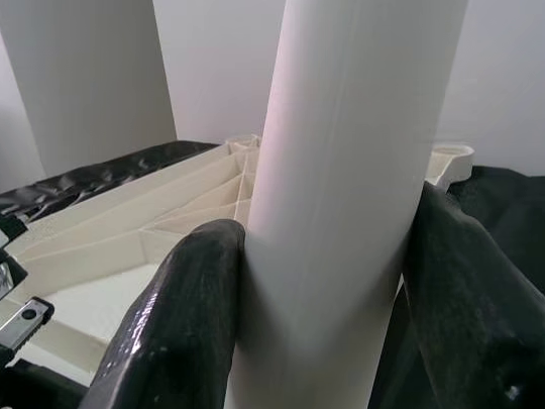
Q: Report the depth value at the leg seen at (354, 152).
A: The depth is 71 mm.
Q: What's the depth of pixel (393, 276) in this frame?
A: 79 mm, roughly.
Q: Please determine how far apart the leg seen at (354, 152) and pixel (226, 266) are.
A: Around 31 mm.
